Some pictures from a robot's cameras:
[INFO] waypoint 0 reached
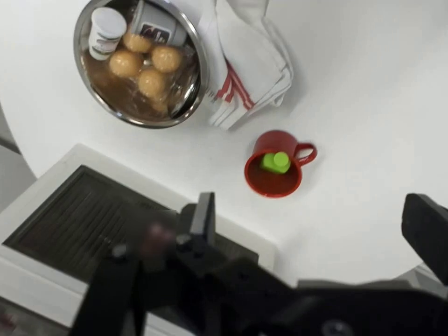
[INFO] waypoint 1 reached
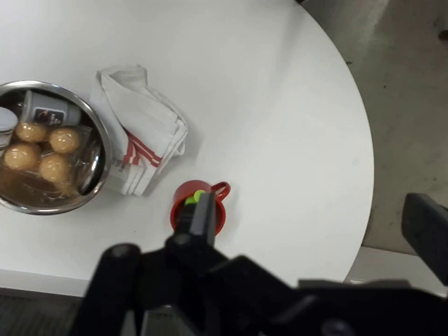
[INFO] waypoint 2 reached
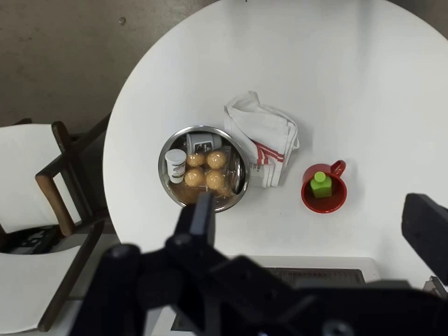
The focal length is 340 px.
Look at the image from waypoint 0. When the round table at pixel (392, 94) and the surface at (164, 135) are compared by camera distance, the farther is the surface at (164, 135).
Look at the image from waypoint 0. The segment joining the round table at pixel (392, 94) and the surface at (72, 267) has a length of 54.9 centimeters.
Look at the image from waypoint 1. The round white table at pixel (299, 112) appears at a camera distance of 62.7 centimeters.
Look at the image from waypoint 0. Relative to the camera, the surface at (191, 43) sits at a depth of 47.2 centimeters.
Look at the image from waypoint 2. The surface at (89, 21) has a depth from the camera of 149.7 centimeters.
